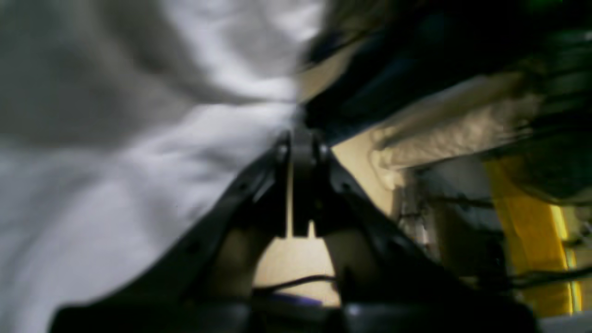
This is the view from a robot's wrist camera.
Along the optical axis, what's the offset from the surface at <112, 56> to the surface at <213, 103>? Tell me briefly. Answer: About 4.2cm further away.
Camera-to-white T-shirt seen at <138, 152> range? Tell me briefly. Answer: I'd estimate 14.9cm.
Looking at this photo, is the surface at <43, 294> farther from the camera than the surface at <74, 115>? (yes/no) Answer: No.
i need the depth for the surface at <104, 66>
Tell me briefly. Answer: Looks like 14.1cm.
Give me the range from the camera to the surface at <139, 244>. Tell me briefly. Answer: It's about 12.5cm away.
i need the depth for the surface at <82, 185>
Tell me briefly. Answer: About 13.0cm from the camera.
